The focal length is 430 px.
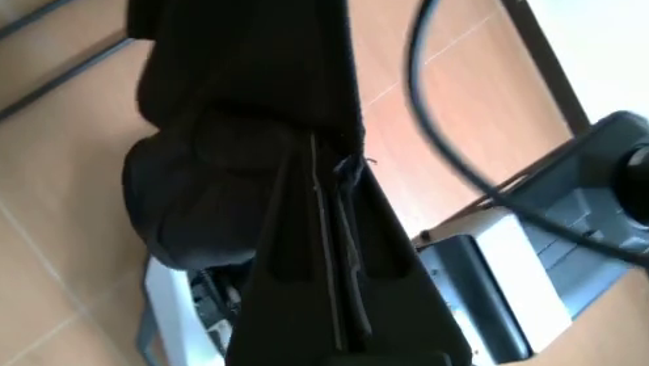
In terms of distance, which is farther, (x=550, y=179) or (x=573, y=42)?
(x=573, y=42)

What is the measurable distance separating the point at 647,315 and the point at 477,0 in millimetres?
1443

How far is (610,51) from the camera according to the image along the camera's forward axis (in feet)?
4.51

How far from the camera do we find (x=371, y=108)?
1387mm

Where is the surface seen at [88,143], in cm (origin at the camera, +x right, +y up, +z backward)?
(-62.0, 10.3, -107.3)

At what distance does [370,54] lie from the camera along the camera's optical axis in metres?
1.39

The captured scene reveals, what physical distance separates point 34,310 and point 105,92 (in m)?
0.58

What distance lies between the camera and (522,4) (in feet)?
4.94

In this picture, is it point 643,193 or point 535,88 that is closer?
point 643,193

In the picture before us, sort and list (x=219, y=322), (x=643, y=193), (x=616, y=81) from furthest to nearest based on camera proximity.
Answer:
1. (x=616, y=81)
2. (x=219, y=322)
3. (x=643, y=193)

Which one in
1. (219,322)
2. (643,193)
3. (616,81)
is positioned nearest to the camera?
(643,193)

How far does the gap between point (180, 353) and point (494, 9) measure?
149.8cm

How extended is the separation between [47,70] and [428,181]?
116.6cm

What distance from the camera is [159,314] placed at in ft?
2.96

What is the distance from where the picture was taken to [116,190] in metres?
1.10

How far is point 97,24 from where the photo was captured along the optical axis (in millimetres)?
1074

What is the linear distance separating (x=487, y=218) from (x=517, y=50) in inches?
54.63

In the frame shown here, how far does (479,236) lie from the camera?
1.350ft

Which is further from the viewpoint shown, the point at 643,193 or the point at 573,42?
the point at 573,42

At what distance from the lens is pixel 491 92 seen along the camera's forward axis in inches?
61.21

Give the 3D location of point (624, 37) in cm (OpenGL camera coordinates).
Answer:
(88.2, 43.1, -132.1)

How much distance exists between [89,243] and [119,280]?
0.12m

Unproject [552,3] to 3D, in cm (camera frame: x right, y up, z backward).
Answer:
(73.3, 58.2, -142.5)
